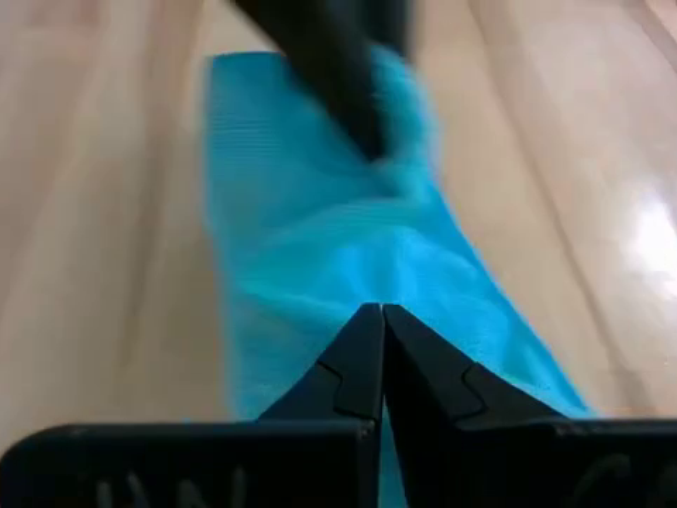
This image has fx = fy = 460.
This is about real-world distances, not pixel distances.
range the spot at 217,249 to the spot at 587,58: 0.287 meters
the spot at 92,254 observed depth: 0.181 meters
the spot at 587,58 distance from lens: 0.312 meters
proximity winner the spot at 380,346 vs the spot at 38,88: the spot at 380,346
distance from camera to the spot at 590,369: 0.183 meters
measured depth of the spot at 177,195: 0.202 meters
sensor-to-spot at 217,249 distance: 0.187 meters
